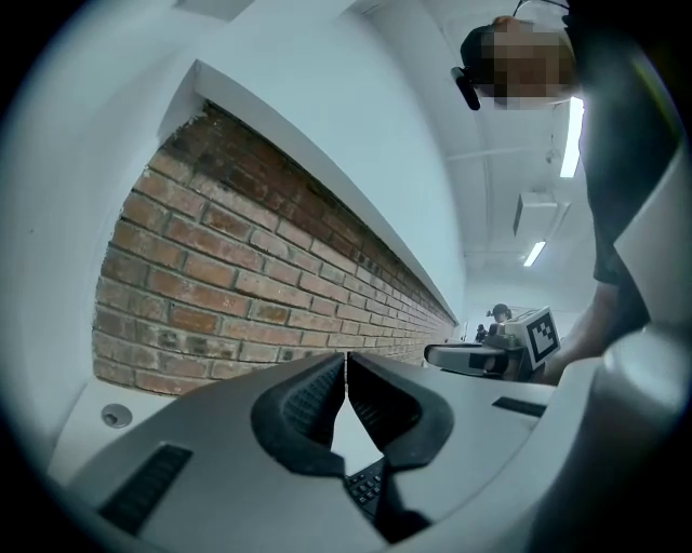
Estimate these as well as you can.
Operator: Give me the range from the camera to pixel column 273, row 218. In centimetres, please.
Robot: 42.9 cm
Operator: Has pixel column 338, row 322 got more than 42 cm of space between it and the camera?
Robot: yes
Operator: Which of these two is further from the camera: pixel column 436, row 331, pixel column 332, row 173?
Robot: pixel column 436, row 331
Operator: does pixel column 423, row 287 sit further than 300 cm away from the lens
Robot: no
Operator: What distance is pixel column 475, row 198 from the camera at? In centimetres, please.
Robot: 203.7 cm
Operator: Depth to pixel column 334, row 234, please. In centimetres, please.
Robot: 60.8 cm
